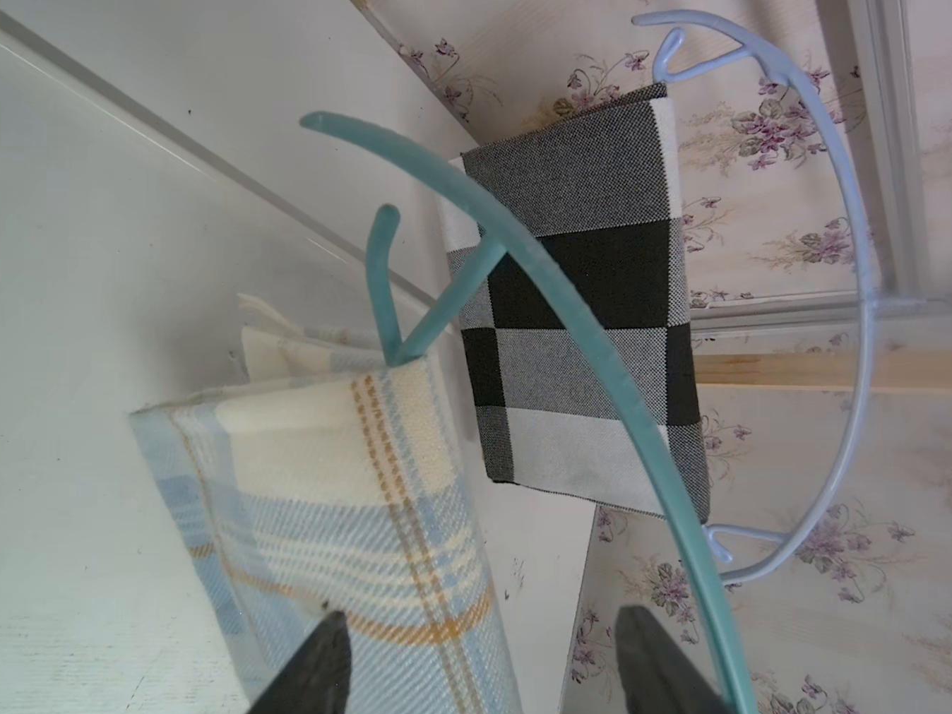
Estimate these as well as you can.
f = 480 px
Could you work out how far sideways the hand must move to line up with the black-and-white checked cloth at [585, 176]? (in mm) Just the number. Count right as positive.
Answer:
70
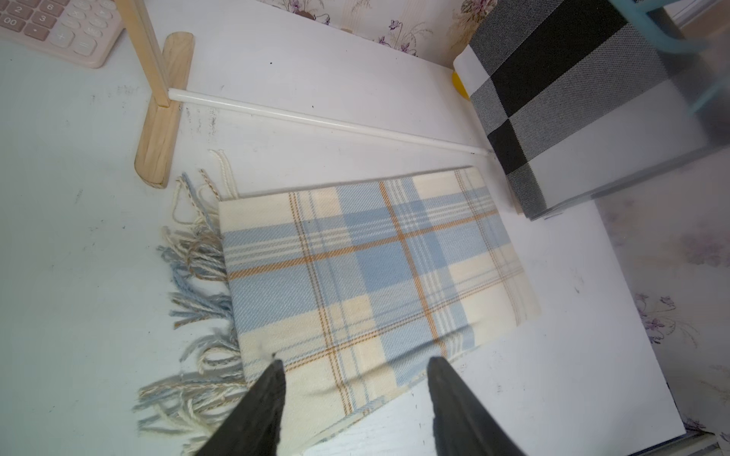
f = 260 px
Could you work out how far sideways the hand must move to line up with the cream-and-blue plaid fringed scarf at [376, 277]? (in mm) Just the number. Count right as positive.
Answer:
21
